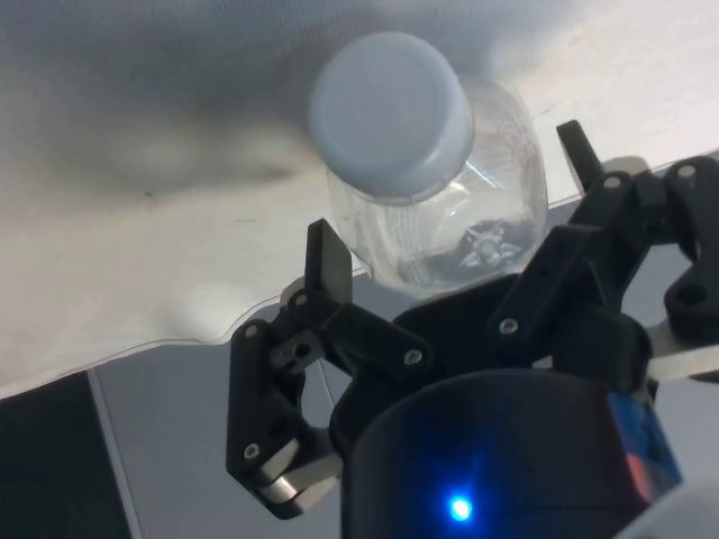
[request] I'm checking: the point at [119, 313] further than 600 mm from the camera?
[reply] nope
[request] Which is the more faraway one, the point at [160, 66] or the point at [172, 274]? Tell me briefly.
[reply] I'd go with the point at [172, 274].
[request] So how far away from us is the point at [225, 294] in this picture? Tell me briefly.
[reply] About 457 mm.
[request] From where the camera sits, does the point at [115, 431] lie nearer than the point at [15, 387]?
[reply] nope
